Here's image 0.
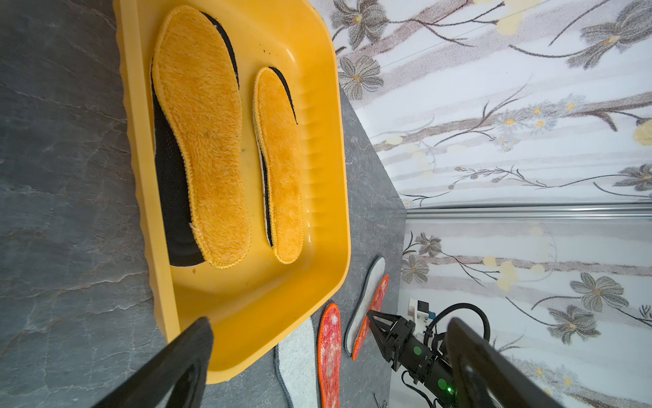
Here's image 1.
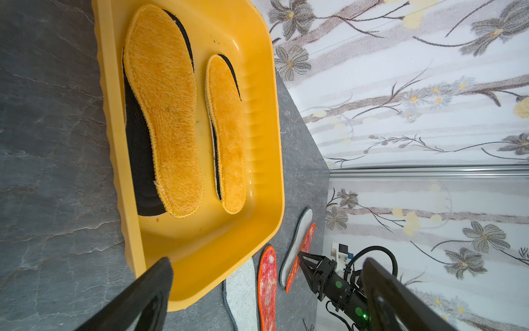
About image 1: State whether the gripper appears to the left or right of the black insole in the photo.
right
